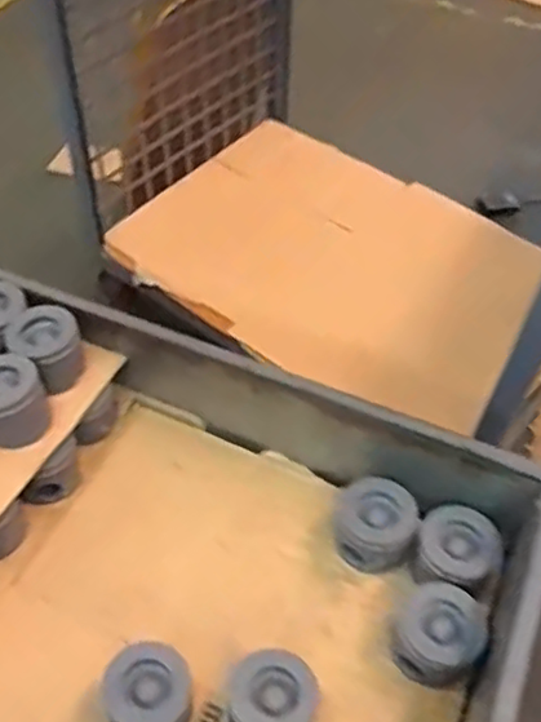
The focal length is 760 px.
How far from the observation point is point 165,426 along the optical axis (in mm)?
1050

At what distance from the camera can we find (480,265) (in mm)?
1863

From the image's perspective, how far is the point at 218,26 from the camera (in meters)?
1.84

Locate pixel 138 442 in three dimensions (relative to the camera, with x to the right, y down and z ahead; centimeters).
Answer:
(-18.4, 11.4, 103.2)

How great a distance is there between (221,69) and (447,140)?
0.75 metres

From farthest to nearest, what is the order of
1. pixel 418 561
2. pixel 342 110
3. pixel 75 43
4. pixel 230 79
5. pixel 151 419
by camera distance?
pixel 342 110 → pixel 230 79 → pixel 75 43 → pixel 151 419 → pixel 418 561

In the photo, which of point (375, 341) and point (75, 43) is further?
point (375, 341)

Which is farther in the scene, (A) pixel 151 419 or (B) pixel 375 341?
(B) pixel 375 341

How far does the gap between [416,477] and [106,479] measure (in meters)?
0.40

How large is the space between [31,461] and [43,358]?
13.1 centimetres

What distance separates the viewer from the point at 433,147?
231.1 cm

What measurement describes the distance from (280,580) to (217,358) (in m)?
0.29

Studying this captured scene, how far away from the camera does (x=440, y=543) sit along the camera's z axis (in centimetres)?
89.2

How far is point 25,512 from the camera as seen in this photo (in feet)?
3.06

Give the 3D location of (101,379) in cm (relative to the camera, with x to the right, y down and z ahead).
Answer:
(-22.6, 2.6, 98.9)

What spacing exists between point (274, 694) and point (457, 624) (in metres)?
0.21

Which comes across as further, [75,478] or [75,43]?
[75,43]

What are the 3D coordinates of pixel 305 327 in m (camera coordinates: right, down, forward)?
(0.077, -0.074, 1.786)

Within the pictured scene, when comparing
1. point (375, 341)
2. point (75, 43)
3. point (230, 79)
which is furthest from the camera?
point (230, 79)

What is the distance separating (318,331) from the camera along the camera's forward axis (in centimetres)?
178.3

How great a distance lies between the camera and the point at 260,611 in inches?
35.33

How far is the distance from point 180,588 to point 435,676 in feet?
1.02

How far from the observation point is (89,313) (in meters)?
1.00
